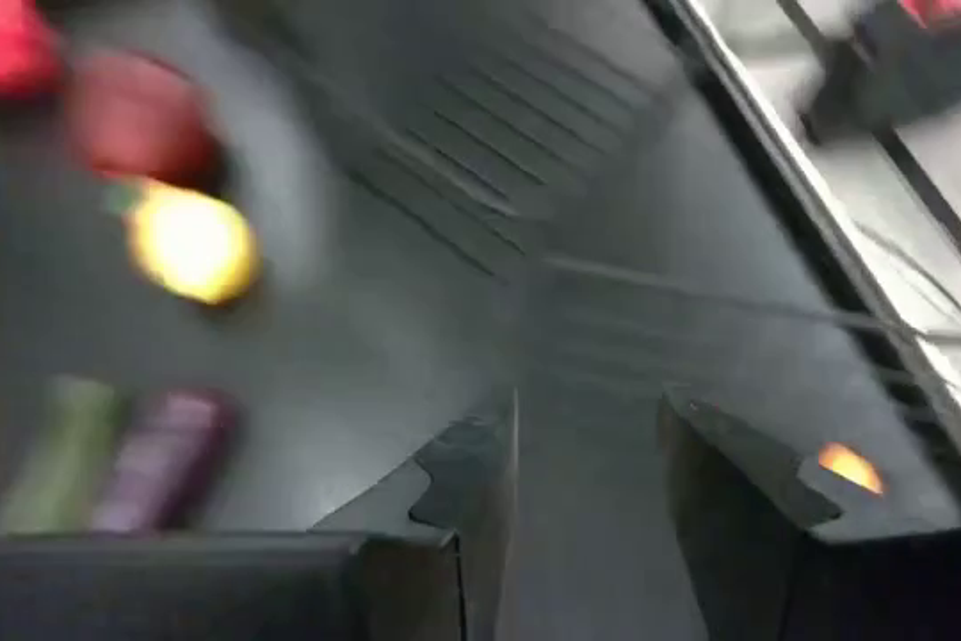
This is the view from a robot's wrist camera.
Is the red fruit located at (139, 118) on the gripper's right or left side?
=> Left
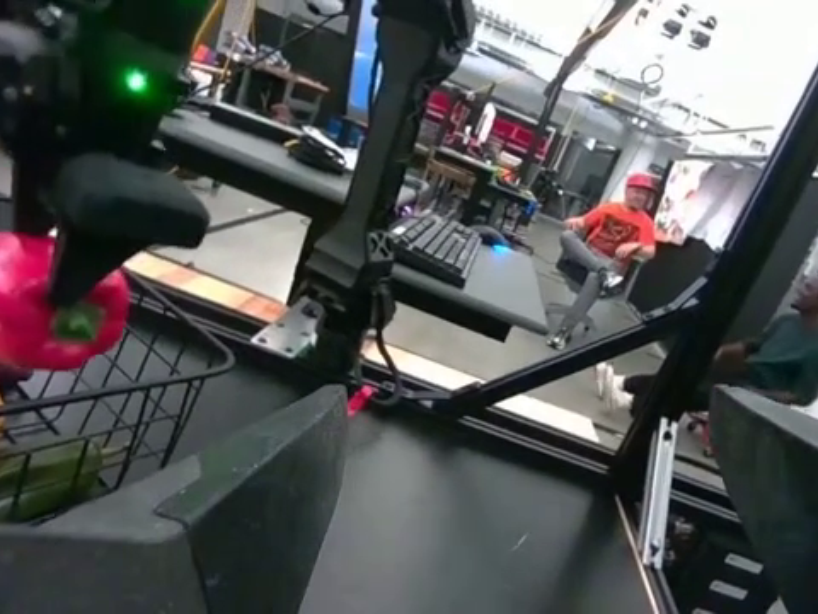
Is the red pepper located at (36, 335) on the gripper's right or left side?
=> Left
